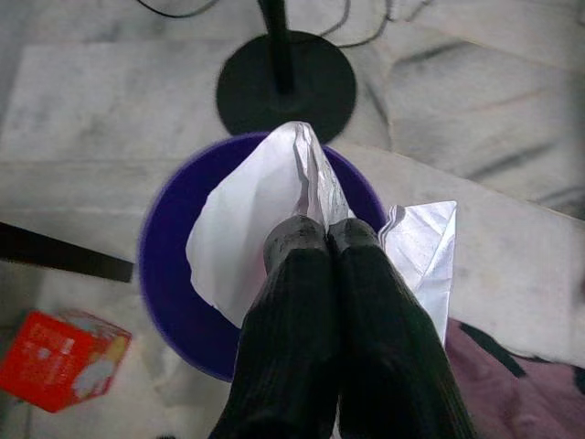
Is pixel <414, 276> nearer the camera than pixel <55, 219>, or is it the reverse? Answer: pixel <414, 276>
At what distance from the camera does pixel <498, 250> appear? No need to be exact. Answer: 661 mm
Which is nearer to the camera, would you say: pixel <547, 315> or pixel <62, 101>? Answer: pixel <547, 315>
